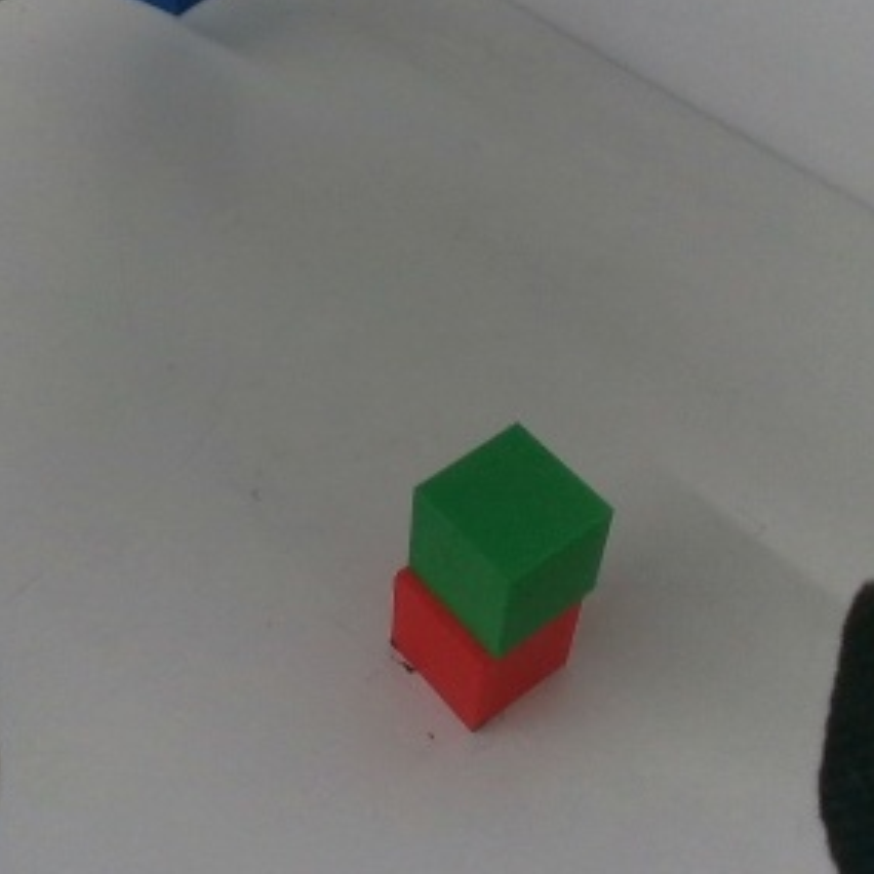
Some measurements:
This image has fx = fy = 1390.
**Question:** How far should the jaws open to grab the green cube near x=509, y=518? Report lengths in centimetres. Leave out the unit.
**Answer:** 6.5

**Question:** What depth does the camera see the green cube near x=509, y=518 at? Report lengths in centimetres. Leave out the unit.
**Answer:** 46.8

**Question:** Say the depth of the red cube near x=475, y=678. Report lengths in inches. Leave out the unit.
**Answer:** 20.0

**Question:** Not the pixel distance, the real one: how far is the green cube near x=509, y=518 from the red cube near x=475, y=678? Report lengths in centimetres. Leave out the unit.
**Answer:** 7.6

